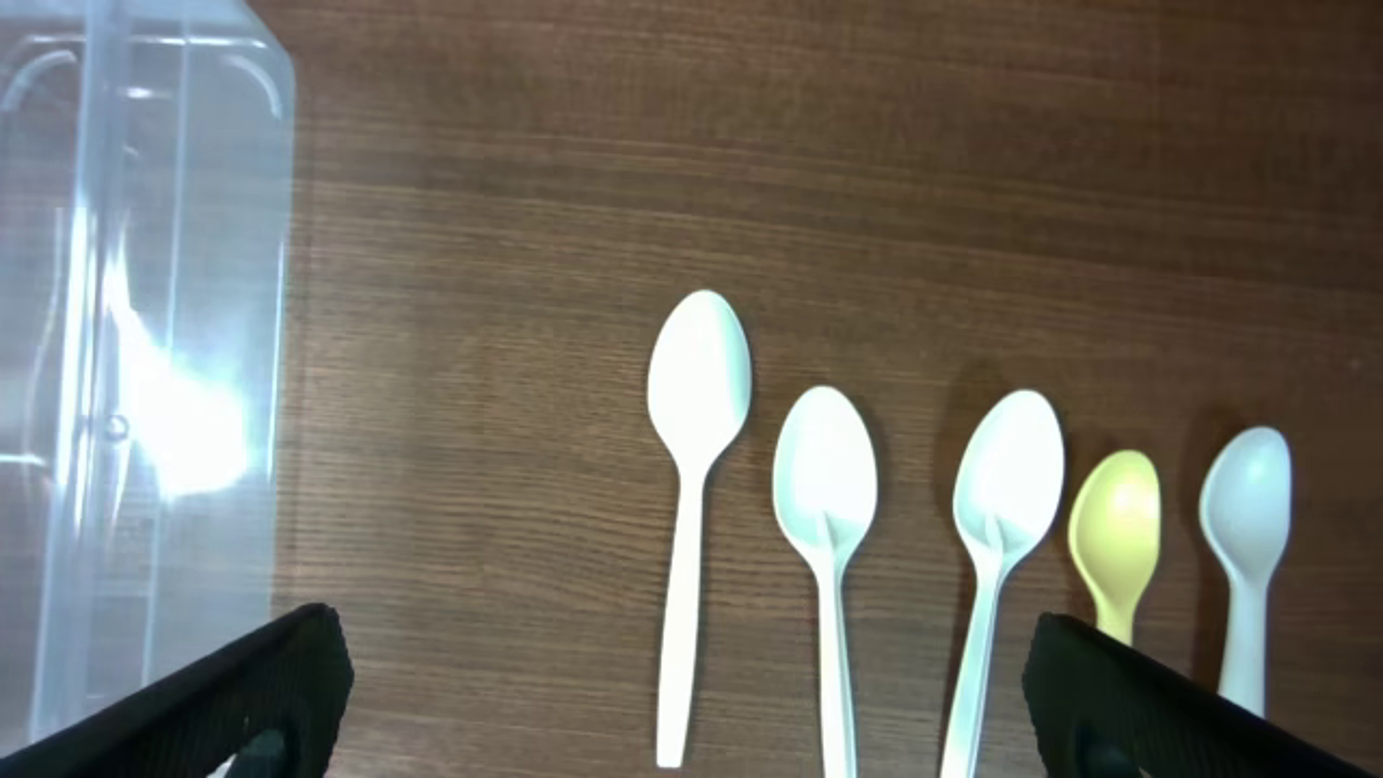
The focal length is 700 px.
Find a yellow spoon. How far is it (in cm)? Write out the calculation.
Location: (1116, 511)
Edges: (1070, 546), (1159, 546)
Span in the image = 1159 - 1070 = 89 px
Physical span ≈ 3.1 cm
Depth = focal length × physical span / span in the image = 700 × 3.1 / 89 = 24.4 cm
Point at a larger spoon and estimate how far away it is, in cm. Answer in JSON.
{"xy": [699, 368], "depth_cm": 25.4}
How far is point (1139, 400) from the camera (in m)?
0.262
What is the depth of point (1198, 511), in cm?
25.9
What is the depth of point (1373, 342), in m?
0.266
